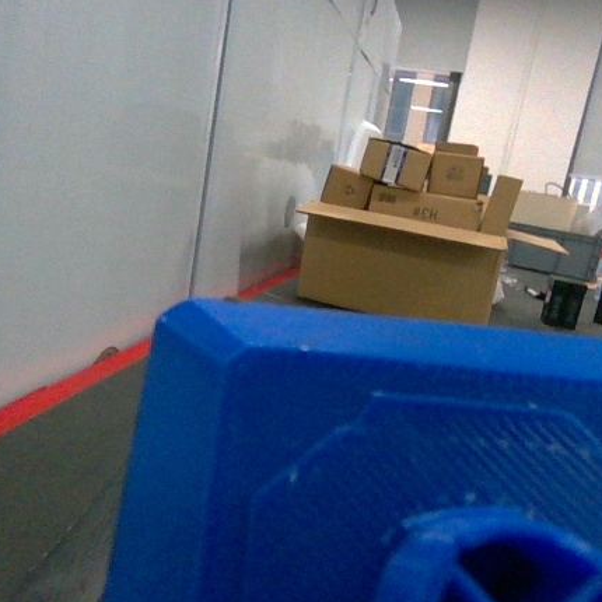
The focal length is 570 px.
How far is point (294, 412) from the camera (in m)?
0.06
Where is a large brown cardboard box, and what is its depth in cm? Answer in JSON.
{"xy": [455, 174], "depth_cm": 135.0}
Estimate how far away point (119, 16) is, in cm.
77.1
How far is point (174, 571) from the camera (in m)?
0.07
